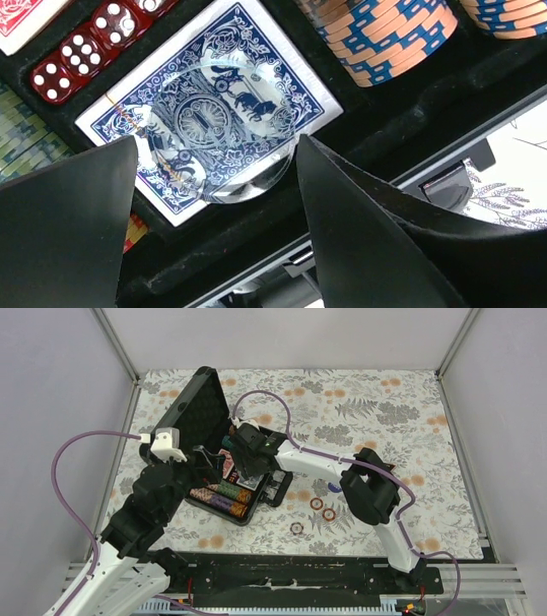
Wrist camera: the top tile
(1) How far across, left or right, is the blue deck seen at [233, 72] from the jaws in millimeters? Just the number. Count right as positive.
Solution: 7
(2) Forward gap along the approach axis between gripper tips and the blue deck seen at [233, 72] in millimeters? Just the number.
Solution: 23
